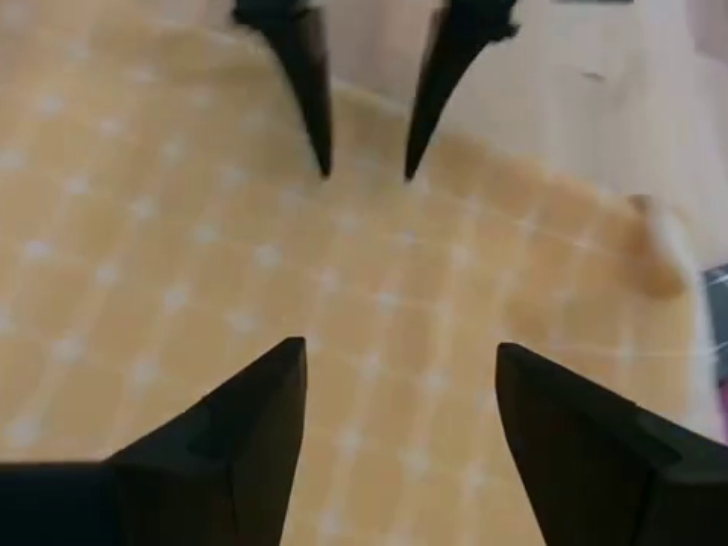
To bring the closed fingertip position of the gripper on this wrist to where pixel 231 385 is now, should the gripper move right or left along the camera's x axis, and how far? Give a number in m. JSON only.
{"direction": "left", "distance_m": 0.030}

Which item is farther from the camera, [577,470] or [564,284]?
[564,284]

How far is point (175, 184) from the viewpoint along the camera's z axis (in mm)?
230

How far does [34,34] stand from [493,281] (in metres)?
0.261

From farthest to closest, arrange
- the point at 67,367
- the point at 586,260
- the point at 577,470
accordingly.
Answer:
the point at 586,260 → the point at 67,367 → the point at 577,470

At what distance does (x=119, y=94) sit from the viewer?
9.35 inches

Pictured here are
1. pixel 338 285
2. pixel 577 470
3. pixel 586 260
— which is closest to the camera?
pixel 577 470

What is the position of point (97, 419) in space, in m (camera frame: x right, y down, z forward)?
(-0.105, 0.057, 0.189)

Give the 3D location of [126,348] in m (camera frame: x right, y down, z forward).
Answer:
(-0.098, 0.031, 0.201)

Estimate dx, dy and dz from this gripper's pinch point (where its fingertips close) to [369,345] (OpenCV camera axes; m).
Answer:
(-0.006, 0.014, 0.119)

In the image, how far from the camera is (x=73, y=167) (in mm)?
220

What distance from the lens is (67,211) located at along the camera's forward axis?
8.38 inches

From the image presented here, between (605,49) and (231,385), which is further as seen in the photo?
(605,49)

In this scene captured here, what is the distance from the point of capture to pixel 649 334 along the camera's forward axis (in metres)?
0.257

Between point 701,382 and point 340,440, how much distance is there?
18.4 cm

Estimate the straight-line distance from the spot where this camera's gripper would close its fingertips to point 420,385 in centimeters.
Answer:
12.5

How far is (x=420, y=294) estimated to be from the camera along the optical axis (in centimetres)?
24.4

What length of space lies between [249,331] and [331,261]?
0.169ft

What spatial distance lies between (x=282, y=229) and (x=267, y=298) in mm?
35

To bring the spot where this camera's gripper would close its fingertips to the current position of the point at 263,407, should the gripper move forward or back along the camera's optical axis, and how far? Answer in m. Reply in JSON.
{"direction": "back", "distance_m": 0.038}

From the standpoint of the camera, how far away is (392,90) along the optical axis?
0.283 m

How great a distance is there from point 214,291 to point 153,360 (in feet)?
0.125

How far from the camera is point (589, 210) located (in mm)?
293

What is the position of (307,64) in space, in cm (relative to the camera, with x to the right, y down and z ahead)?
(-2.4, -8.6, 20.3)

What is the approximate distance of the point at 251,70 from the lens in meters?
0.262

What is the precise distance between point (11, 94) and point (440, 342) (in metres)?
0.233
